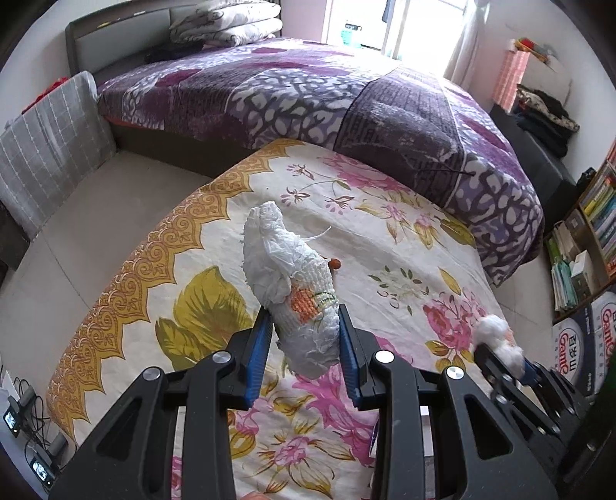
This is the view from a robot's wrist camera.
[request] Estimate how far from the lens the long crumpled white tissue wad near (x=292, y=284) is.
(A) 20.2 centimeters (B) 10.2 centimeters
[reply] (B)
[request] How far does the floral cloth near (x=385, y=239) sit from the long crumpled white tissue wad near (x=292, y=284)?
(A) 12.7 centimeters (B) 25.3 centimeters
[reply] (B)
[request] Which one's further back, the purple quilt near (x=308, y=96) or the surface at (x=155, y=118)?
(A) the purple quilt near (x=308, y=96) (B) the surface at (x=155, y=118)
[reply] (B)
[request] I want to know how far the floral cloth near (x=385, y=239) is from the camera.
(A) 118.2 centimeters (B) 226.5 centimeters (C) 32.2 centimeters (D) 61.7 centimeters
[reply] (C)
